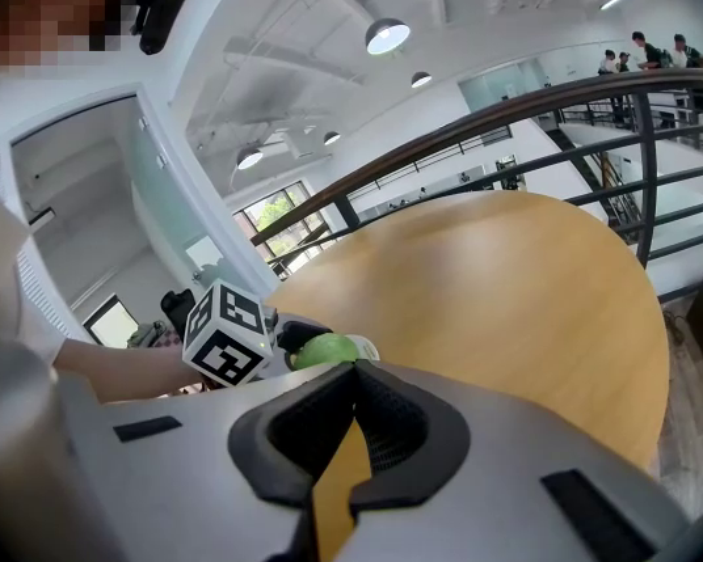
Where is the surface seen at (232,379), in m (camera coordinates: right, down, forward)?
(-0.120, 0.101, 0.177)

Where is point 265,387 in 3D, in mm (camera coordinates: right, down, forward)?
(-36, 45, 76)

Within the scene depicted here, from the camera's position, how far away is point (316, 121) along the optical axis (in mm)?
4695

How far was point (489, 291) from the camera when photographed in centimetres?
25.6

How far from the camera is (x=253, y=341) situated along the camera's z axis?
0.569 feet

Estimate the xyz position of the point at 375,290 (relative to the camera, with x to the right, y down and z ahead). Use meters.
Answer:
(0.052, 0.020, 0.427)

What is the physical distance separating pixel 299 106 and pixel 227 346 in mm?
5919

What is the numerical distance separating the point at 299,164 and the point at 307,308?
5.94m

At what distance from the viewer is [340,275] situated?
23.23 inches

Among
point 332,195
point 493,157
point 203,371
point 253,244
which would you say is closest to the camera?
point 203,371

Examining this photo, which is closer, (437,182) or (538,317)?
(538,317)

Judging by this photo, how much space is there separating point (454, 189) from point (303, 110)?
5643 millimetres

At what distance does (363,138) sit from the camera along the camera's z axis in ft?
17.33

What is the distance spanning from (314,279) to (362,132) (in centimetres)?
644.1

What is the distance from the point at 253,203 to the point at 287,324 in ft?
18.27

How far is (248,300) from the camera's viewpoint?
216 millimetres

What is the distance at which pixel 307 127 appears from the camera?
4040 mm

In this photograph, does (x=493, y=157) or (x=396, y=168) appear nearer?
(x=396, y=168)

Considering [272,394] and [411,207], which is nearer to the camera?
[272,394]

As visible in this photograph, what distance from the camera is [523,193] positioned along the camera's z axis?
38.4 cm

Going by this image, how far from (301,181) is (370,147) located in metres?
2.54

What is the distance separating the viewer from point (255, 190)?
4.29m

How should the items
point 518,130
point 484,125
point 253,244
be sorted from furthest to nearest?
point 518,130, point 253,244, point 484,125
